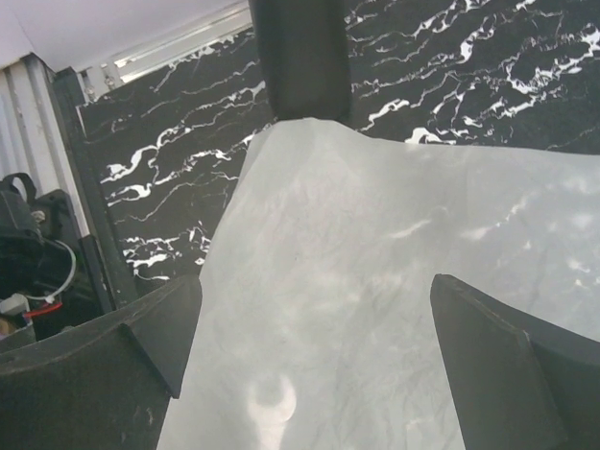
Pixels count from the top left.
| farther from lens, point 540,260 or point 468,350 | Point 540,260. |
| point 4,115 camera range | 22.2 in. |
| nearer the camera, point 101,370 or point 92,245 | Point 101,370. |
| point 557,94 depth value | 18.3 in. |
| point 458,85 distance to camera | 19.2 in. |
